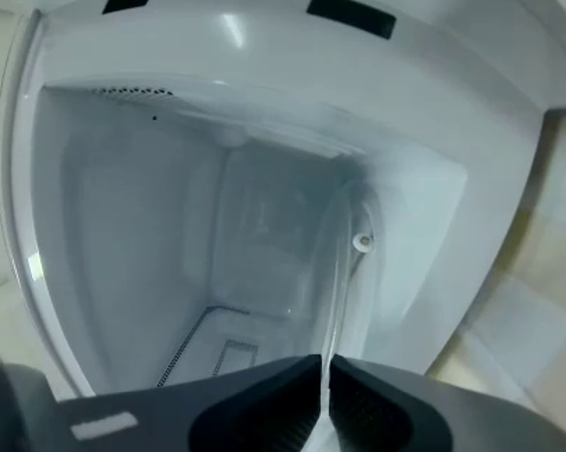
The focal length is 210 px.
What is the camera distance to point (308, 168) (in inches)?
12.09

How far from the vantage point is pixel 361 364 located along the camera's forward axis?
0.255 ft

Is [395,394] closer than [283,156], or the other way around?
[395,394]

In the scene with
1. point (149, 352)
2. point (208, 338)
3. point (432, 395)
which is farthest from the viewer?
point (208, 338)

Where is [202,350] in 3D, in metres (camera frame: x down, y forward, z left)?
(0.184, 0.291, 0.131)

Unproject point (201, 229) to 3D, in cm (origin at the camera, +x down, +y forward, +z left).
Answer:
(0.4, 32.4, 12.4)

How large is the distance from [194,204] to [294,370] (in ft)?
0.873

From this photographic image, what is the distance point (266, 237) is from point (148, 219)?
0.585ft

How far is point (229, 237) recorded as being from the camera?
13.80 inches

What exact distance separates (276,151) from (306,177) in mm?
57

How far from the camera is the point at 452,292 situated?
2.71 inches

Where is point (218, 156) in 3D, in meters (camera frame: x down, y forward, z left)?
(-0.099, 0.307, 0.094)

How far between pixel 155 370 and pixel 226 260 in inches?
7.73

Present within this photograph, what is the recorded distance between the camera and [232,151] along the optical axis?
1.037ft

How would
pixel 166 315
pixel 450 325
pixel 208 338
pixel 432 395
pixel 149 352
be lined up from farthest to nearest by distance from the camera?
1. pixel 208 338
2. pixel 166 315
3. pixel 149 352
4. pixel 450 325
5. pixel 432 395

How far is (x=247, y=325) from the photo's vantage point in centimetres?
36.1

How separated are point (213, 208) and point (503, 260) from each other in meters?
0.346

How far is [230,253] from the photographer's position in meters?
0.358

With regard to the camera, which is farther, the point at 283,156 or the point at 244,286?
the point at 244,286

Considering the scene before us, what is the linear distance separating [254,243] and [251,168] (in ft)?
0.386

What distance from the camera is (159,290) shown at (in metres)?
0.250

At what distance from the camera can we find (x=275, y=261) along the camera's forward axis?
35.6cm

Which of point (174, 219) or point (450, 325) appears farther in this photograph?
point (174, 219)
